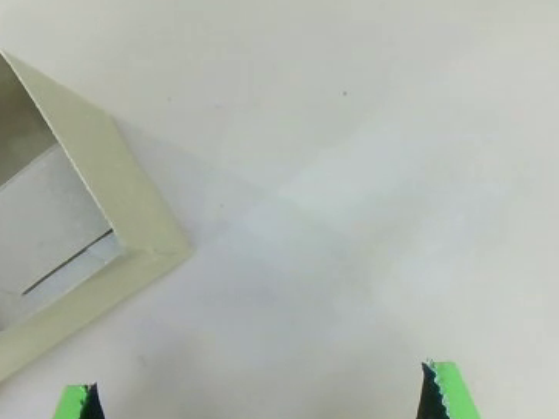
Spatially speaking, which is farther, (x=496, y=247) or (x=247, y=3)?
(x=247, y=3)

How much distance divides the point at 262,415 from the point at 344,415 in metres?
0.036

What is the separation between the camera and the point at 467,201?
0.779ft

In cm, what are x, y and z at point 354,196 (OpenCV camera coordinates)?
(3.3, -0.6, 24.3)

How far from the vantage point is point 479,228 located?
235 millimetres

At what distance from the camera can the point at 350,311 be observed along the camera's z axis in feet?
0.776

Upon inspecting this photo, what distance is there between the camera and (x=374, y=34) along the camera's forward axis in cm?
25.1

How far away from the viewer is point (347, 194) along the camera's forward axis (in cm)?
24.3

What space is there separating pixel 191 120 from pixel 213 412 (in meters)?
0.133

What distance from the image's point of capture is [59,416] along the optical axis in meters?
0.116

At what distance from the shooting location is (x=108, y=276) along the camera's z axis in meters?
0.181

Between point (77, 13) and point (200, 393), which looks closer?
point (200, 393)

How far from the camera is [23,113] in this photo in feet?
0.694

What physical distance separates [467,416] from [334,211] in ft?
0.452

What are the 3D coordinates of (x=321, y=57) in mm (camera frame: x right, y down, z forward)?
(20, -70, 252)

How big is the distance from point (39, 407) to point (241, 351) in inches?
4.20

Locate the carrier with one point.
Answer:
(91, 194)

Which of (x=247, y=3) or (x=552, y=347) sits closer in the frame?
(x=552, y=347)
